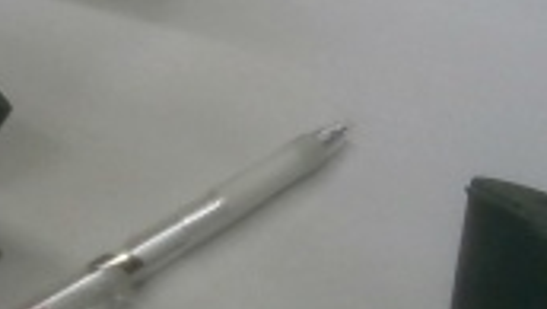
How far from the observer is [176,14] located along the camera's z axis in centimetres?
28.9

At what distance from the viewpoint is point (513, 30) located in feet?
0.92

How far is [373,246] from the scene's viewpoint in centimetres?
20.0

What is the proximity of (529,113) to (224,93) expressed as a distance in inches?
3.97

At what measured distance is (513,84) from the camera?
0.837 feet

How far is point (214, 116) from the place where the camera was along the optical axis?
9.48 inches

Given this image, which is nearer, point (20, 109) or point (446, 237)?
point (446, 237)

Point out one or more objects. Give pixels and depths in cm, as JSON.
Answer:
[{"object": "pen", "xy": [182, 234], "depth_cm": 19.6}]

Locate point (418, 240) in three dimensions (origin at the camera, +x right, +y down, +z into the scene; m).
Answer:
(0.039, 0.024, 0.203)

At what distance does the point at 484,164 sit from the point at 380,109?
3.9 centimetres

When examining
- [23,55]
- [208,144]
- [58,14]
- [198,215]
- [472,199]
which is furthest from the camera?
[58,14]

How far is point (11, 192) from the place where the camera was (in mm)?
212

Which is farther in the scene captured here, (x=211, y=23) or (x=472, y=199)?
(x=211, y=23)

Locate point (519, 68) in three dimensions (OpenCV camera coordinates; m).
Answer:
(0.085, -0.030, 0.262)

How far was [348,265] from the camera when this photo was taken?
7.68 inches

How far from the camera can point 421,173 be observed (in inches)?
8.74

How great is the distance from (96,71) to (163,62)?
26 mm
